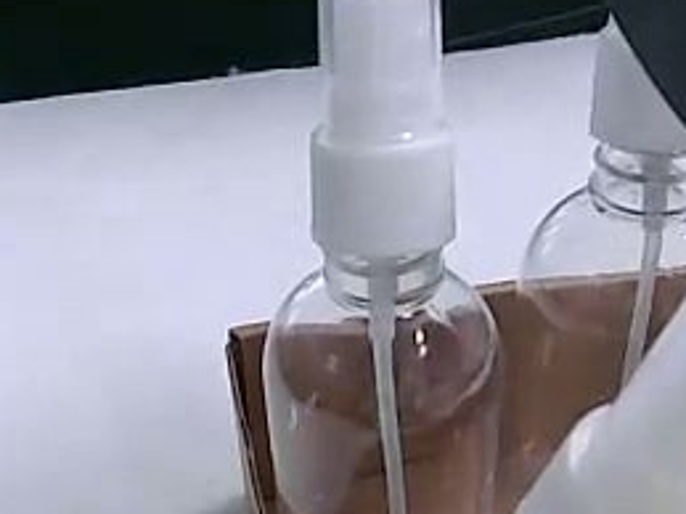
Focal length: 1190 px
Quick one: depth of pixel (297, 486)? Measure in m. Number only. 0.227
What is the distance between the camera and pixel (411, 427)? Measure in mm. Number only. 210
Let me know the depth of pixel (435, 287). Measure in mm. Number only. 205
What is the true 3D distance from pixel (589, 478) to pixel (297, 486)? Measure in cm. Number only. 10.4
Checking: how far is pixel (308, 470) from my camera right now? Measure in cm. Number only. 22.1
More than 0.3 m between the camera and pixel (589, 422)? no
